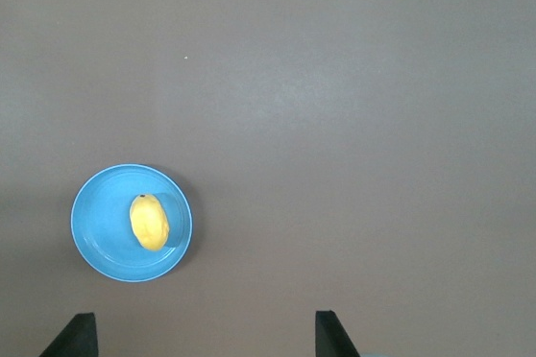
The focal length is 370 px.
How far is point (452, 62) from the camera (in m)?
0.594
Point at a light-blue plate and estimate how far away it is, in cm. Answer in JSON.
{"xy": [106, 241], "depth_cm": 62.1}
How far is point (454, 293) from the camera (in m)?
0.644
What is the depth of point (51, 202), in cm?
61.9
